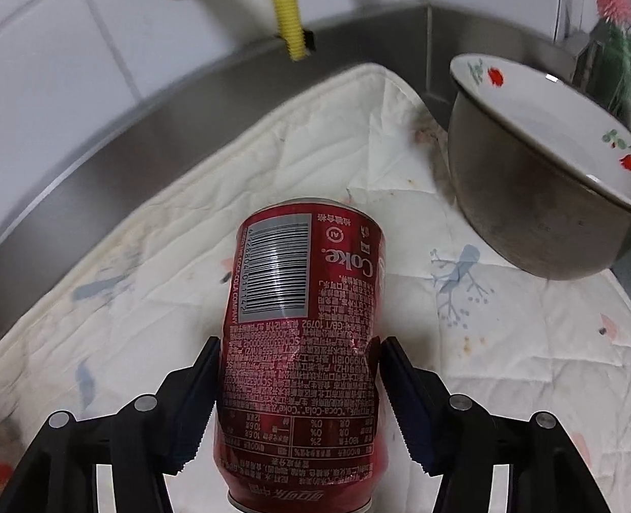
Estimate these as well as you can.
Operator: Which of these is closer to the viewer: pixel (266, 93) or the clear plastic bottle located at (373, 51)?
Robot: Not in view.
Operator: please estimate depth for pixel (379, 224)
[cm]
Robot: 22.3
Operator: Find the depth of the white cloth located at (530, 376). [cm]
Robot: 14.7
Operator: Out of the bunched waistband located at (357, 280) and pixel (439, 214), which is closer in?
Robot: Not in the image.
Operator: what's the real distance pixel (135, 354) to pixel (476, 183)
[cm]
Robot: 26.1
